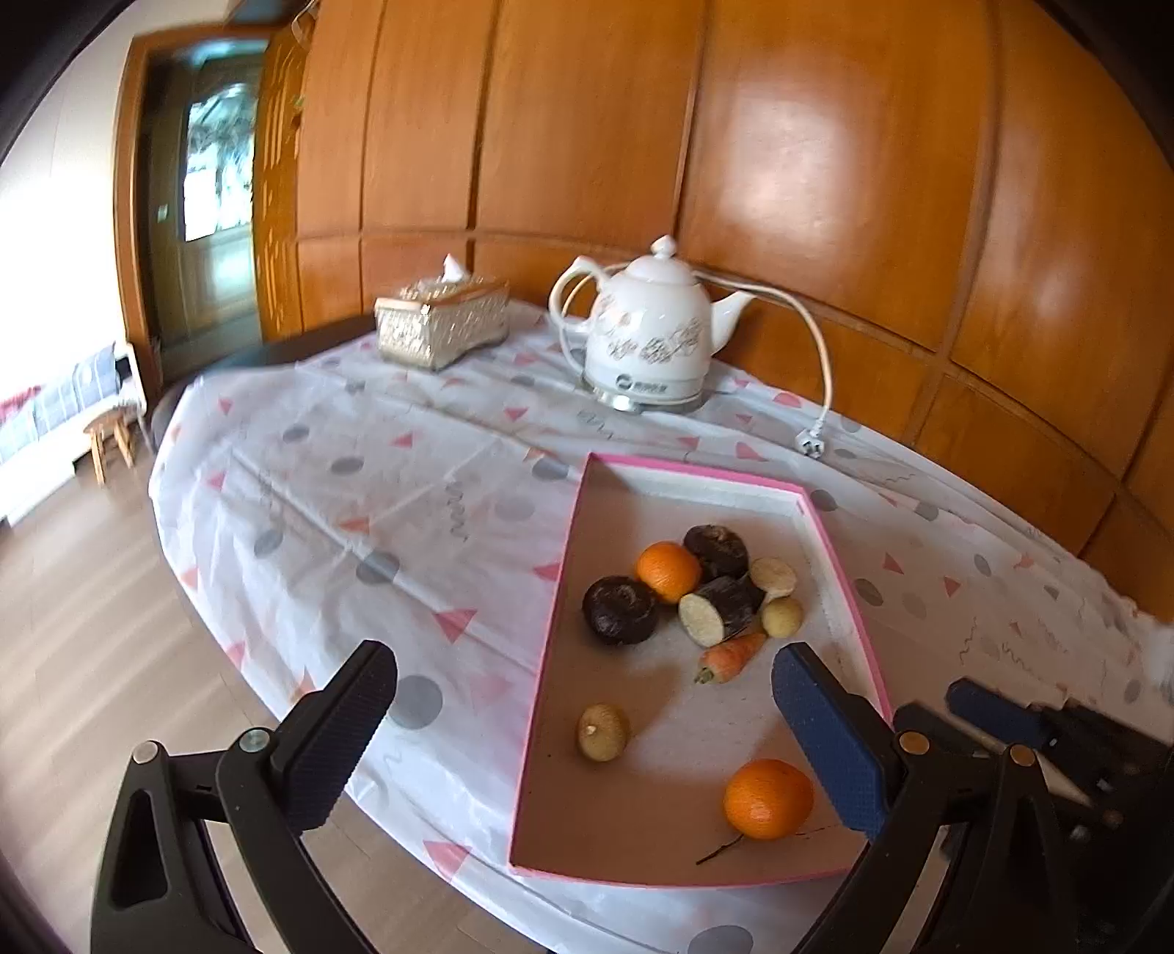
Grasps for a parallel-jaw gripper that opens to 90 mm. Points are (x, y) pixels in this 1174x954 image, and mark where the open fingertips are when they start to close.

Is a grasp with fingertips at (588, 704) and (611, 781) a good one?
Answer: Yes

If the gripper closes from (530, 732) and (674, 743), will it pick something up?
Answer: No

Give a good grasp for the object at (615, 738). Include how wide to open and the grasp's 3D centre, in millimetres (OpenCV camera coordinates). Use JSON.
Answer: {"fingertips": [[574, 710], [628, 769]], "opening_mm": 40, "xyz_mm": [8, 107, 193]}

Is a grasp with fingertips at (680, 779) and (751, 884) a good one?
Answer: No

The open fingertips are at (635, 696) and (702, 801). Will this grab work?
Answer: No

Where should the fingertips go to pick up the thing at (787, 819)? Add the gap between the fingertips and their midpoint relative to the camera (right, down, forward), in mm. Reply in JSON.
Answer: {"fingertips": [[722, 757], [788, 859]], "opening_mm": 63, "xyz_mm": [79, 136, 163]}

